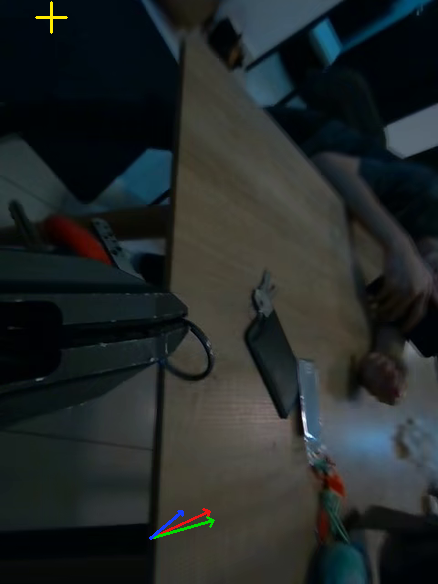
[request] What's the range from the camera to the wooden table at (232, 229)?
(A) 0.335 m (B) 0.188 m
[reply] A
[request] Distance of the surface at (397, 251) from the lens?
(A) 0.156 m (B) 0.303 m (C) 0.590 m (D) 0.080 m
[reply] C
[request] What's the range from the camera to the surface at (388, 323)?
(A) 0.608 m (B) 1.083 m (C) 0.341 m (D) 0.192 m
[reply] A
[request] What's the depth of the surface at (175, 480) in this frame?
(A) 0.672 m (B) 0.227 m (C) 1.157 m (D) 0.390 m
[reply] B
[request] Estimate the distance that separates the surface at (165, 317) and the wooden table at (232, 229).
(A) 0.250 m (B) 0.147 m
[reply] A
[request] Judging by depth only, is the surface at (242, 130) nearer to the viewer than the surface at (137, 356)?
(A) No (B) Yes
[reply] A
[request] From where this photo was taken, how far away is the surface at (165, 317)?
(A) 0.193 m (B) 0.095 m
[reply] B
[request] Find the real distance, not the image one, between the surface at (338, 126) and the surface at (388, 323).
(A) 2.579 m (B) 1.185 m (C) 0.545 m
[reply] C
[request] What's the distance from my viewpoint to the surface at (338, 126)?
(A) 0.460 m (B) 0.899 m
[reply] B
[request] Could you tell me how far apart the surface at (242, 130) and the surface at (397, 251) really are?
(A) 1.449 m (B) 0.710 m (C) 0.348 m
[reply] C
